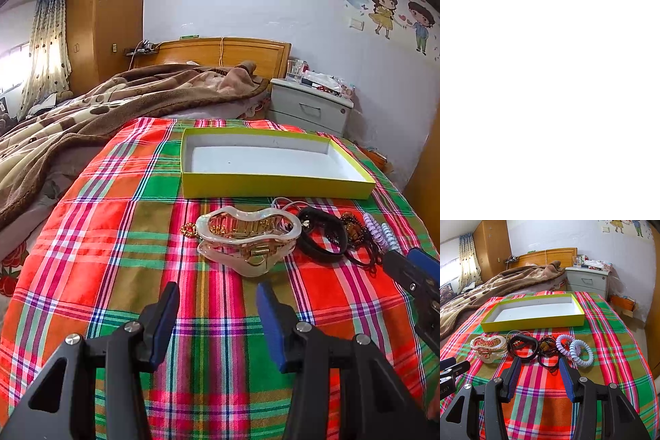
Please report the distance between the lens and the spot at pixel 451,350. Give it in m.
0.204
I'm trying to figure out if the spot at pixel 529,405 or the grey nightstand at 587,281 is closer to the camera. Which?
spot at pixel 529,405
In terms of depth, which comes first from the camera: the empty yellow box at 533,322 or the spot at pixel 519,307?
empty yellow box at 533,322
In this picture, how far from the camera is the spot at pixel 505,359? Give it in m.
0.188
From the viewpoint of this shot, is the spot at pixel 566,286 under 0.6 metres away? Yes or no?
no
